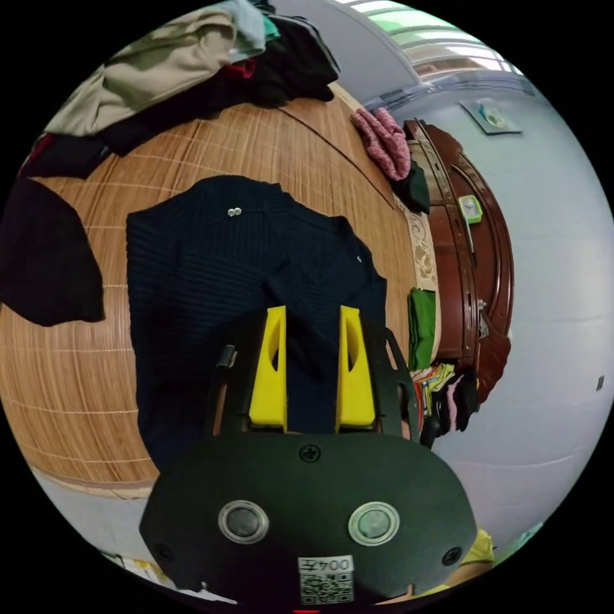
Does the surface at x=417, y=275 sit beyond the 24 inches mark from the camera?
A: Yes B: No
A
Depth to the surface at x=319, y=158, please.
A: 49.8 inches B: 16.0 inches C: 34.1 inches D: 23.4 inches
B
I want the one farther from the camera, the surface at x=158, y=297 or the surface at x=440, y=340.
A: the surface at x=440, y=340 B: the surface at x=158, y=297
A
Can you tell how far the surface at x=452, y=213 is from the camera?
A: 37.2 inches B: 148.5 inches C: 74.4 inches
A
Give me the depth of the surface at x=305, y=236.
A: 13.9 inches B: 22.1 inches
A
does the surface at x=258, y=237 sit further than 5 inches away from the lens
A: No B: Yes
B
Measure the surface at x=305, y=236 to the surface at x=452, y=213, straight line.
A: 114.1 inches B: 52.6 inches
B
